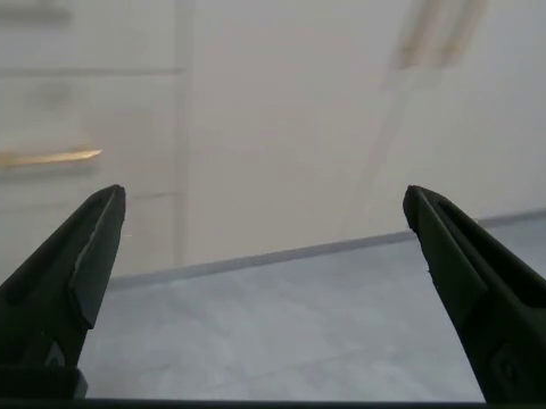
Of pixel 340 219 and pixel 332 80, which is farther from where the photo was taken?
pixel 340 219

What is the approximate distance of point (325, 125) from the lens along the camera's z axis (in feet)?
2.518

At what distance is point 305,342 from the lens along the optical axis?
883 mm

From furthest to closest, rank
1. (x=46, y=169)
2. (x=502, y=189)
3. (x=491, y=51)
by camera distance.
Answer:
1. (x=502, y=189)
2. (x=491, y=51)
3. (x=46, y=169)

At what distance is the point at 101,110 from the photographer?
0.562 m

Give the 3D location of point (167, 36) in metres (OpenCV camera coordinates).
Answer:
(-0.154, -0.245, 0.529)

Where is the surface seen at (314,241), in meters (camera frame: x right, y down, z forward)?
(0.112, 0.102, 1.041)

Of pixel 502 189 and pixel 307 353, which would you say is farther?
pixel 502 189

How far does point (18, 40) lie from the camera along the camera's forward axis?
1.487 feet

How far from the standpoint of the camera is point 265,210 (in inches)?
34.79

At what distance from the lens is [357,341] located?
0.917m

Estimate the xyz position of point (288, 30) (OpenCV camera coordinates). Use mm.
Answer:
(23, -278, 594)

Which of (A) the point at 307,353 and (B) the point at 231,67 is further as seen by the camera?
(A) the point at 307,353

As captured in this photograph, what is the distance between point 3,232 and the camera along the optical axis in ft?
2.099

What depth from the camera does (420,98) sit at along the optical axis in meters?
0.802

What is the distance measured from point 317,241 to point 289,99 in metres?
0.473

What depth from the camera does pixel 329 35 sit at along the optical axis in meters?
0.620

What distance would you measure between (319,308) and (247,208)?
1.064 feet

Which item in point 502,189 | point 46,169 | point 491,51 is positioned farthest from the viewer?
point 502,189

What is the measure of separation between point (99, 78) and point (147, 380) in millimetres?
590

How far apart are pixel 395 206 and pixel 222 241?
49.1cm

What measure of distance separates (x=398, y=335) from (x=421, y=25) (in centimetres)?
70.1

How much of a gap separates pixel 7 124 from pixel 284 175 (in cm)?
52.3
